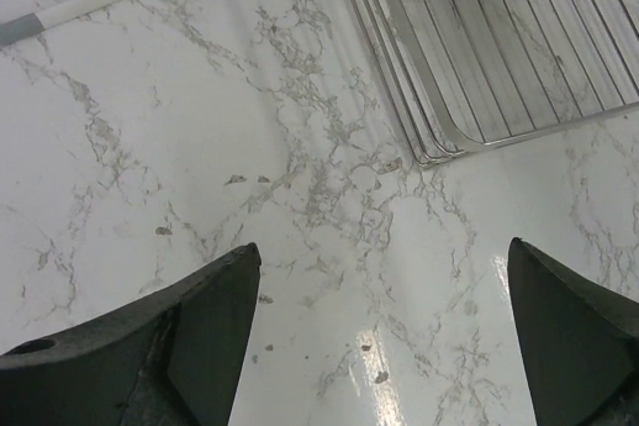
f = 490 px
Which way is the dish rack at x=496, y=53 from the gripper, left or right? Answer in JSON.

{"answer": "right"}

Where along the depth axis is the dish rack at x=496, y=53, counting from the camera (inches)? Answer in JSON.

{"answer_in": 19.1}

